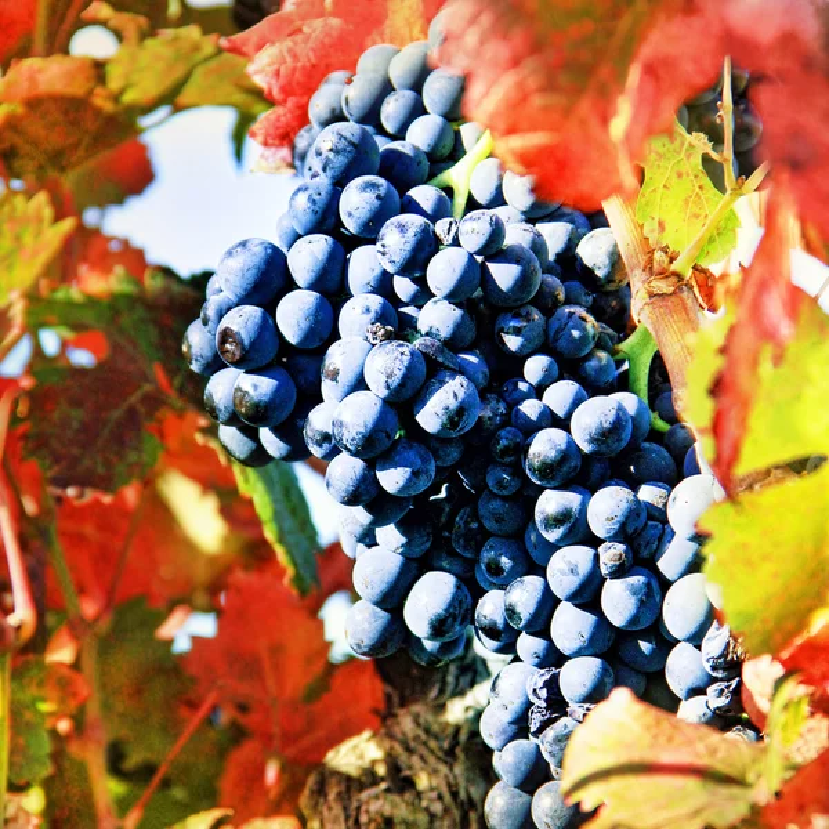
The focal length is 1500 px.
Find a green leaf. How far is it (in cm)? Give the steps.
Position in the image: (681, 198)
Opposite edges: (656, 136), (708, 263)
Span in the image = sqrt((708 - 656)^2 + (263 - 136)^2) = 137 px
Physical span: about 3.4 cm
Distance = focal length * physical span / span in the image = 1500 * 3.4 / 137 = 37.2 cm
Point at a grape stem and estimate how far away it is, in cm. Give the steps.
Position in the image: (640, 366)
Opposite edges: (633, 332), (654, 429)
Span in the image = sqrt((654 - 633)^2 + (429 - 332)^2) = 99 px
Physical span: about 2.5 cm
Distance = focal length * physical span / span in the image = 1500 * 2.5 / 99 = 37.9 cm
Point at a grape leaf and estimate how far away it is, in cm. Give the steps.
Position in the image: (282, 670)
Opposite edges: (224, 594), (341, 739)
Span in the image = sqrt((341 - 224)^2 + (739 - 594)^2) = 186 px
Physical span: about 6.0 cm
Distance = focal length * physical span / span in the image = 1500 * 6.0 / 186 = 48.4 cm
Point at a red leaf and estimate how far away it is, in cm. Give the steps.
Position in the image: (753, 332)
Opposite edges: (717, 475), (784, 183)
Span in the image = sqrt((784 - 717)^2 + (475 - 183)^2) = 300 px
Physical span: about 5.5 cm
Distance = focal length * physical span / span in the image = 1500 * 5.5 / 300 = 27.5 cm
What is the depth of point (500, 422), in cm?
36.0
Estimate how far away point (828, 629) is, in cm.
31.7
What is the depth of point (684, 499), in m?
0.35
